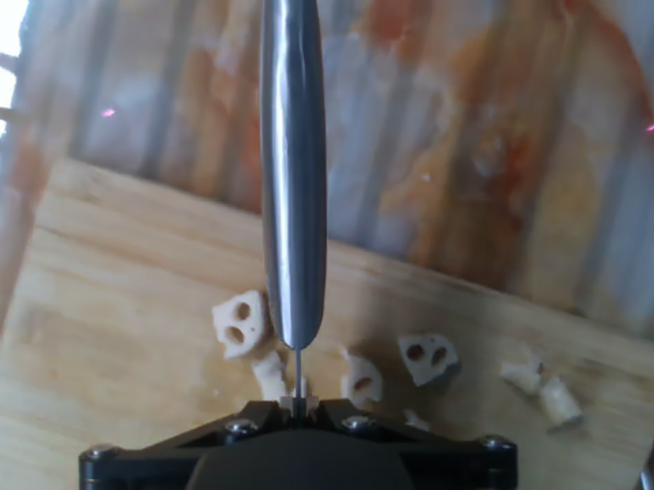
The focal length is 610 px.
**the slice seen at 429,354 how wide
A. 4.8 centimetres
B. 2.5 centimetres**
B.

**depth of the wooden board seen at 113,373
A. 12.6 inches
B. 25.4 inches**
A.

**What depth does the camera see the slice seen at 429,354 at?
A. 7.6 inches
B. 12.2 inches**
B.

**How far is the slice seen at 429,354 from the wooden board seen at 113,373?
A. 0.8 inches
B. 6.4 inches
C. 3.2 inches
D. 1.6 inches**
B.

